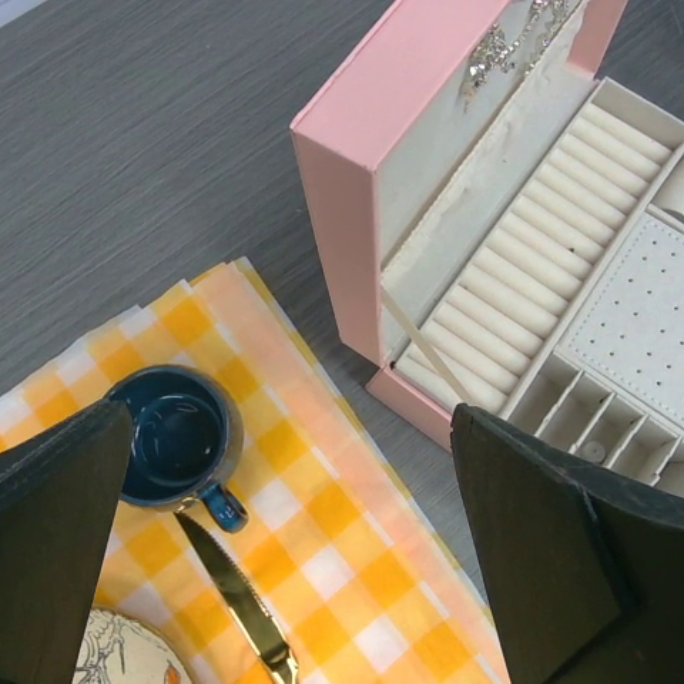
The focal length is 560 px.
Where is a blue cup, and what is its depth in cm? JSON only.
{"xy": [188, 428], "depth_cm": 35.6}
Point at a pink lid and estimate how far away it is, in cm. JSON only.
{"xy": [391, 89], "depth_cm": 14.5}
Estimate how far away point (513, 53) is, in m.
0.243
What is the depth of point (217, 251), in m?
0.390
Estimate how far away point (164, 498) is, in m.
0.312
